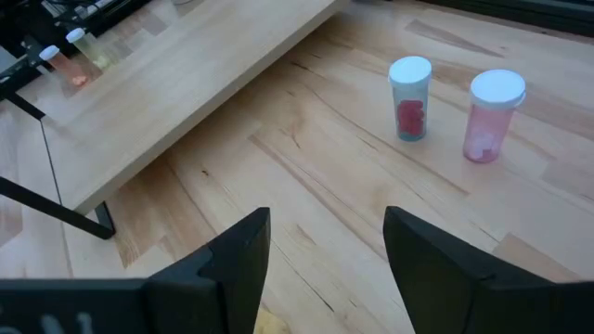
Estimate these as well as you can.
Question: Scanning sideways across the image, starting from which edge, right or left, would the pink bottle near [492, 114] turn up later?
A: right
B: left
Answer: B

Question: If the pink bottle near [492, 114] were dragged vertically to the bottom of the photo, would the bottom-right quarter contain it?
A: no
B: yes
Answer: B

